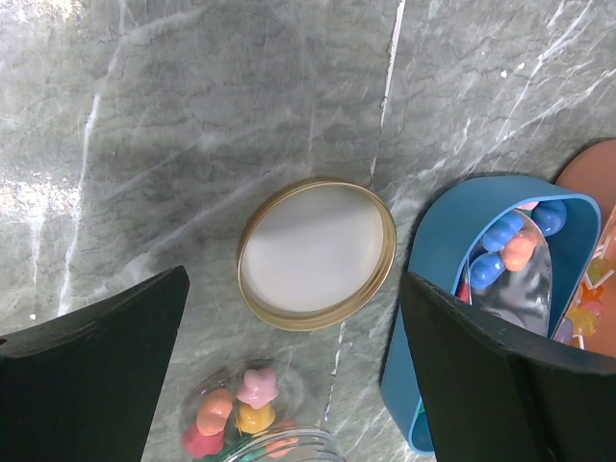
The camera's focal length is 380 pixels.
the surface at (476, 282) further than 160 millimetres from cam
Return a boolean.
true
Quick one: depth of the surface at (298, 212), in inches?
7.2
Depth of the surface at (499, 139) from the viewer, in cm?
21.2
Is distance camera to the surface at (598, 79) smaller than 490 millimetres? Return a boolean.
true
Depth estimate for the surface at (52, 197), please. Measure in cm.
14.4
